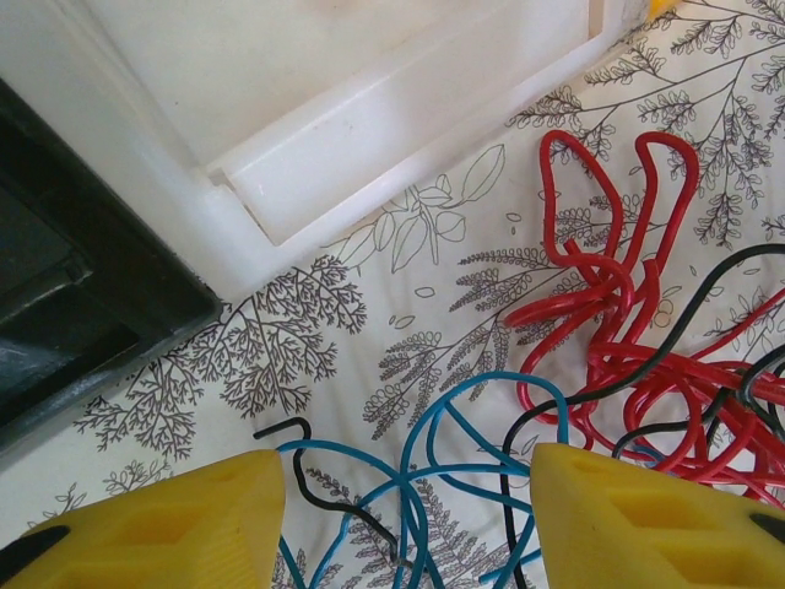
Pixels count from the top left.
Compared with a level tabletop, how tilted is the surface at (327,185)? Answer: 38 degrees
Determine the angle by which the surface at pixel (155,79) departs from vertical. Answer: 85 degrees
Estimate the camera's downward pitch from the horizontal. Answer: 83 degrees
